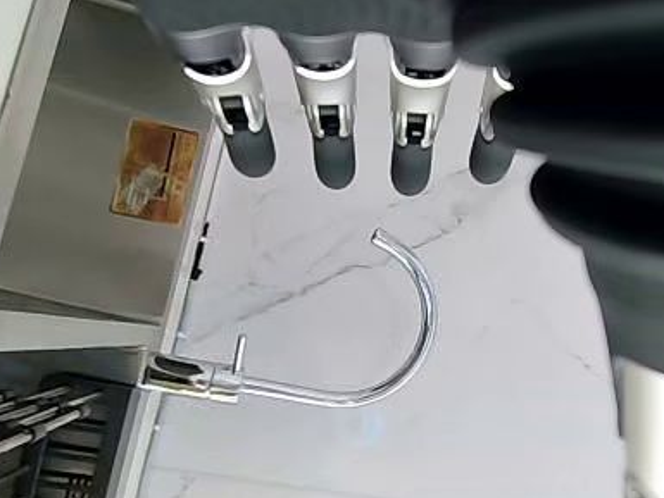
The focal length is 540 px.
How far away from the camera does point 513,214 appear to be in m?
0.784

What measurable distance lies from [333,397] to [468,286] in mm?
262

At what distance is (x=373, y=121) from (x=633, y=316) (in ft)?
2.470

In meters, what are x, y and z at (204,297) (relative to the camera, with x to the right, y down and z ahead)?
(-0.161, 0.065, 0.728)

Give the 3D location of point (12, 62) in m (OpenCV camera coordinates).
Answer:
(-0.128, -0.075, 0.253)

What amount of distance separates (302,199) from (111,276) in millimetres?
260

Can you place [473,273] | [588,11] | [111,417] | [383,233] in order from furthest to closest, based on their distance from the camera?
[473,273], [383,233], [111,417], [588,11]

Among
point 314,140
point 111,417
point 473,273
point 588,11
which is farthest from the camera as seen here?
point 473,273

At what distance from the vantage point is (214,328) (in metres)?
0.723

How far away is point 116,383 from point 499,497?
0.519 m

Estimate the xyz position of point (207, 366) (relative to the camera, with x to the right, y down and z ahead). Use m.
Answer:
(-0.129, 0.126, 0.589)

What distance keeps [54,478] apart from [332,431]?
0.313m

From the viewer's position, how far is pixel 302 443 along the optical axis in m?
0.706

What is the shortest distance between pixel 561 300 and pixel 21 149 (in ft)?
2.306

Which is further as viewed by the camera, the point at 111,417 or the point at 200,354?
the point at 200,354

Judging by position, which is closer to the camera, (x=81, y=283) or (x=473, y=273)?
(x=81, y=283)

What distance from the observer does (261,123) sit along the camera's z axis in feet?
0.507

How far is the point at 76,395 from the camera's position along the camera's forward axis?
1.723 ft

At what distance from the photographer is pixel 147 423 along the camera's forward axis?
663 millimetres

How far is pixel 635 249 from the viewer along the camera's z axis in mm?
54

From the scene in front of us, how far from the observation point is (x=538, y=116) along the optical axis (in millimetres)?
59

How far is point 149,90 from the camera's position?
65.8 centimetres
